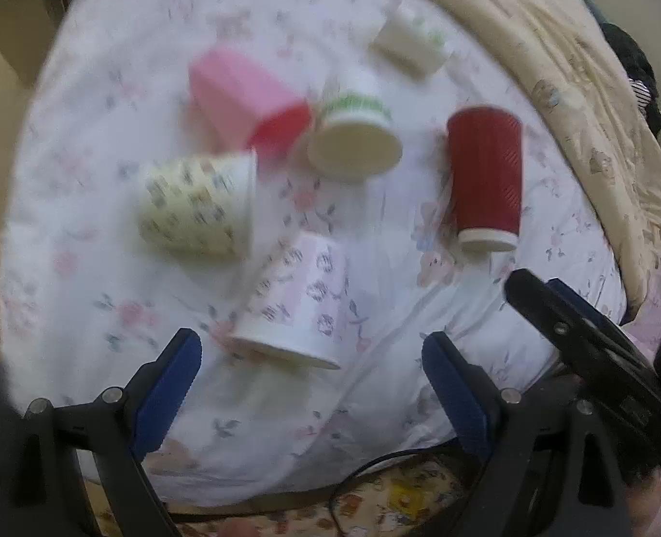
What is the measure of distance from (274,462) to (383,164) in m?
0.240

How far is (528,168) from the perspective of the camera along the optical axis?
0.311 metres

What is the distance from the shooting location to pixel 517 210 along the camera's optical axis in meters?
0.231

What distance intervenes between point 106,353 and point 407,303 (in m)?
0.231

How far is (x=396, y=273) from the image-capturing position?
0.240m

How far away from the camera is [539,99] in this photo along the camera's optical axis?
1.058 ft

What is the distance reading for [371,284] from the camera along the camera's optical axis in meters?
0.234

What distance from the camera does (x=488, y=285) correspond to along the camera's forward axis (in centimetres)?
26.4

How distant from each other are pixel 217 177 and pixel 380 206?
14.4cm

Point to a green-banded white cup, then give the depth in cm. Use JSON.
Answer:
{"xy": [354, 135], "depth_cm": 19.2}

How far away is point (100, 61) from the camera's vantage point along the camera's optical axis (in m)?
0.162

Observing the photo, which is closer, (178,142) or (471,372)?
(471,372)

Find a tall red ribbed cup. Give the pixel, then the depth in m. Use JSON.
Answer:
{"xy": [485, 179], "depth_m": 0.229}

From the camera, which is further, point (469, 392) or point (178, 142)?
point (178, 142)

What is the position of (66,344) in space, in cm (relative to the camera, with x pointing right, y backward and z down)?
(-18.0, -14.0, 5.6)

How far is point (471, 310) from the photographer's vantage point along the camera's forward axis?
0.825 ft

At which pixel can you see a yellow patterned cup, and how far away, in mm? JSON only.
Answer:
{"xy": [197, 205], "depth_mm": 148}

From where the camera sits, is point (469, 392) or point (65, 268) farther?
point (65, 268)

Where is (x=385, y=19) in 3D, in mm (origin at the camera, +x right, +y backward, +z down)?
(82, -294, -334)

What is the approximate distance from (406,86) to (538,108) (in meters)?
0.257
